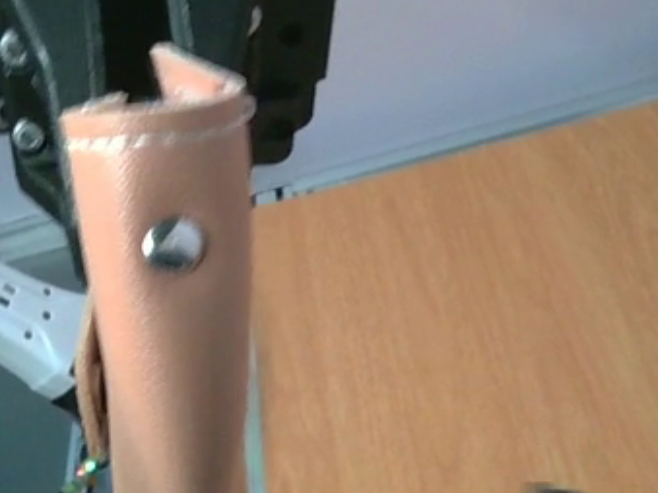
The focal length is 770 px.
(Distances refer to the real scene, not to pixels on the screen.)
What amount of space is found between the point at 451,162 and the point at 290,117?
0.56m

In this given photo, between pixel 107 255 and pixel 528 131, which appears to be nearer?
pixel 107 255

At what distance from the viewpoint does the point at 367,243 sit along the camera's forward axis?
0.71 metres

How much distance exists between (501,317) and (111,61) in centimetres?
53.3

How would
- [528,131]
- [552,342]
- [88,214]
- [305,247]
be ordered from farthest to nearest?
[528,131] > [305,247] > [552,342] > [88,214]

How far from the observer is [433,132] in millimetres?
816

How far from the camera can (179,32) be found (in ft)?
0.43

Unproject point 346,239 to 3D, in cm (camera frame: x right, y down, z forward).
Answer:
(1.5, -0.6, 71.6)

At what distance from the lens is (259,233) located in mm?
745

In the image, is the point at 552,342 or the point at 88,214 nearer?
the point at 88,214

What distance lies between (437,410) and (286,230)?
0.24 m

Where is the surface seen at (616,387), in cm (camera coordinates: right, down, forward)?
(20.2, 10.0, 56.9)

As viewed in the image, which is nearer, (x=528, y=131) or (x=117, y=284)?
(x=117, y=284)

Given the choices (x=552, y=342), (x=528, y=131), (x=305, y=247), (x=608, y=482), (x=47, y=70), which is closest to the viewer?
(x=47, y=70)

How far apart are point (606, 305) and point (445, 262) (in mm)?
131

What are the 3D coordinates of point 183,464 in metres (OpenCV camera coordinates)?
(-0.017, 0.026, 0.089)

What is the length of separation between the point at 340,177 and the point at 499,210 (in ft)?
0.58

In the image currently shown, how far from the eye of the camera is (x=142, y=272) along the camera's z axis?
8.2 cm

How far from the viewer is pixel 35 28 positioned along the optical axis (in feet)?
0.41

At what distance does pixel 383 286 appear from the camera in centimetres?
67.1

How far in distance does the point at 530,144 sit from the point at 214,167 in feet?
2.26

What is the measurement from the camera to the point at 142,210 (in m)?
0.08

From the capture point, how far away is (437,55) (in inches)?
29.43
